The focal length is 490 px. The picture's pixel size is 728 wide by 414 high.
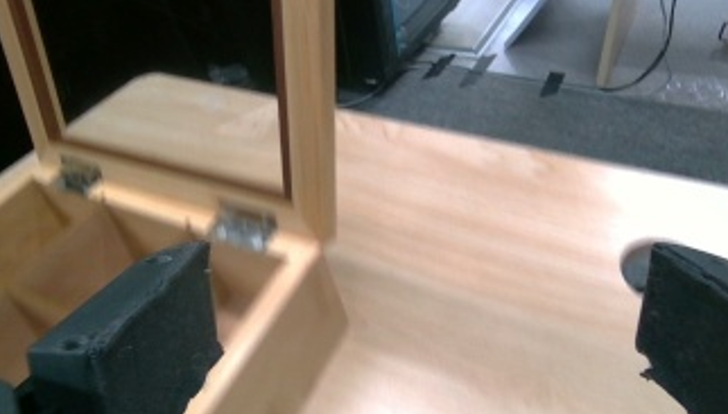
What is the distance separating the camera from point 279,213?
263 mm

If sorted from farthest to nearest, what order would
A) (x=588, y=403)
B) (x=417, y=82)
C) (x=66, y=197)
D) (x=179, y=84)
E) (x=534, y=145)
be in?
1. (x=417, y=82)
2. (x=534, y=145)
3. (x=179, y=84)
4. (x=66, y=197)
5. (x=588, y=403)

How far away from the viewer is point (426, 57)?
184.9 centimetres

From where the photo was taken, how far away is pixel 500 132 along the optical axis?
147.6 cm

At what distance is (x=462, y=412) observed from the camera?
0.242m

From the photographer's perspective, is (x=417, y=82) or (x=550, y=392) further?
(x=417, y=82)

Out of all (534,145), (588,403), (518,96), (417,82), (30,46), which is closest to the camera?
(588,403)

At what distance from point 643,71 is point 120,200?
169.7 cm

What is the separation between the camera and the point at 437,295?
0.296 m

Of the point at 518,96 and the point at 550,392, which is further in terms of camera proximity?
the point at 518,96

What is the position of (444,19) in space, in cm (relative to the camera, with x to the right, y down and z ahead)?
(33.1, -76.6, 203.6)

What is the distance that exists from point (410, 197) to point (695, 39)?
1772mm

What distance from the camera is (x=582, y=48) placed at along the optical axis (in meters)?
1.721

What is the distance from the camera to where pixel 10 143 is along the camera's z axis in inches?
42.09

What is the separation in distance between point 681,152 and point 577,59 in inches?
21.27

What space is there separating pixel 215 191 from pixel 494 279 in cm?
17.1

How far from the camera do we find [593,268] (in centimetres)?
28.8

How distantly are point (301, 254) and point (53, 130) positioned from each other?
0.204 metres

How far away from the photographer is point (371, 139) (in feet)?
1.374

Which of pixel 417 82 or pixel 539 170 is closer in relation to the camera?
pixel 539 170

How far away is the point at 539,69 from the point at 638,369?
160.9 cm

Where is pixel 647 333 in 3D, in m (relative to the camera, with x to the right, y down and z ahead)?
(0.050, 0.022, 0.083)

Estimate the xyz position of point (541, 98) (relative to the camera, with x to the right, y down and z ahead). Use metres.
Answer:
(0.568, -0.345, 1.561)
